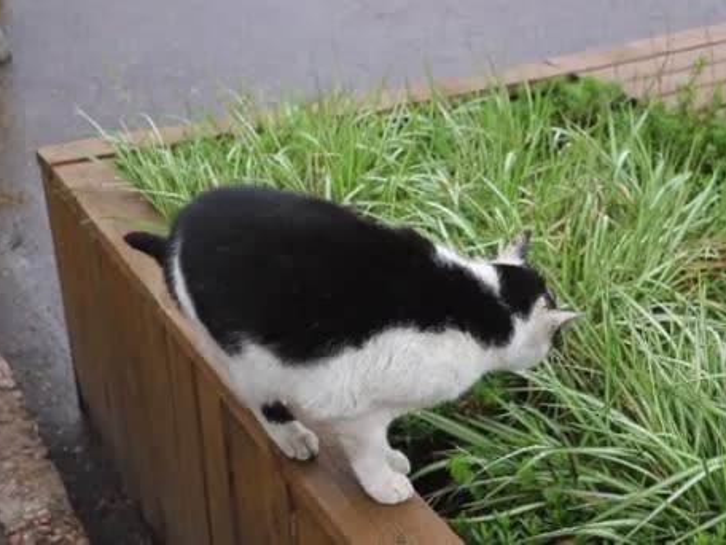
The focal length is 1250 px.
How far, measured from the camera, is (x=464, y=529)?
1.81 m

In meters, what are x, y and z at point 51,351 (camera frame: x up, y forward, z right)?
(-0.22, 3.45, -0.86)

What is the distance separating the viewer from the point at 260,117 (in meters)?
2.93

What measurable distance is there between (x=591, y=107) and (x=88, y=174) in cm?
125

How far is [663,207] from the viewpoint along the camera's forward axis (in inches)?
97.5

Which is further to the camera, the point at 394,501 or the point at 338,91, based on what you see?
the point at 338,91

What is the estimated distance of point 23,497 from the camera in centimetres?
281

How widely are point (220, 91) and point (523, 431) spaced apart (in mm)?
3024

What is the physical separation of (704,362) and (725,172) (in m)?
0.90

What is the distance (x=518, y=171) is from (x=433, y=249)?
41.1 inches

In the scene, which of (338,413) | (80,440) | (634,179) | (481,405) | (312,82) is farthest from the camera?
(312,82)

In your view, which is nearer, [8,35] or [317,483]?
[317,483]

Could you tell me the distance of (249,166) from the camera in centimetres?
262

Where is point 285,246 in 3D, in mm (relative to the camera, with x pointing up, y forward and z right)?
(34, 1610, -99)

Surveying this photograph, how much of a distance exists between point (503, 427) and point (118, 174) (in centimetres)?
113

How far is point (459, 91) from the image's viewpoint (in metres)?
3.19

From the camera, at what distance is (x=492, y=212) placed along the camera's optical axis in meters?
2.48

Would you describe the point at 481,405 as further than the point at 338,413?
Yes

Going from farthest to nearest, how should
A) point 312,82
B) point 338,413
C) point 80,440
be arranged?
point 312,82, point 80,440, point 338,413

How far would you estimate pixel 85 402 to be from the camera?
3183mm

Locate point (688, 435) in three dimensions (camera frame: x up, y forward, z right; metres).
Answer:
(-0.25, 1.90, 0.50)

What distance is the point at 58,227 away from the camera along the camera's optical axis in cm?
293

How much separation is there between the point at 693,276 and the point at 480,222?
0.43 metres
